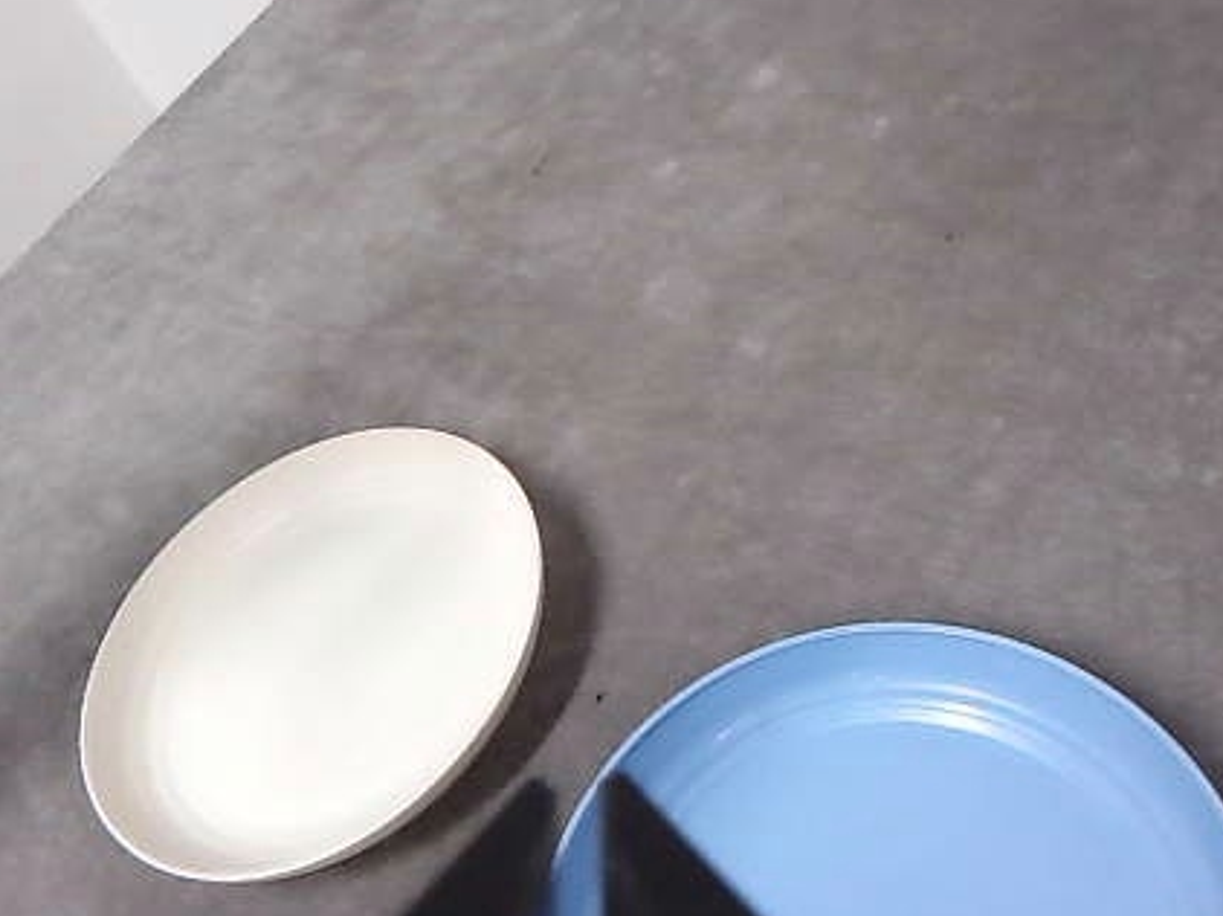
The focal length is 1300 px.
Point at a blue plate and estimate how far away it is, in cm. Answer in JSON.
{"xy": [986, 891], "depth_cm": 37.2}
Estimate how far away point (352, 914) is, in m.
0.452
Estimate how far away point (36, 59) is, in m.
1.407
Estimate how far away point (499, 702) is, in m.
0.454
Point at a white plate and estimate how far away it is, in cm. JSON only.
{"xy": [323, 650], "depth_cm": 52.3}
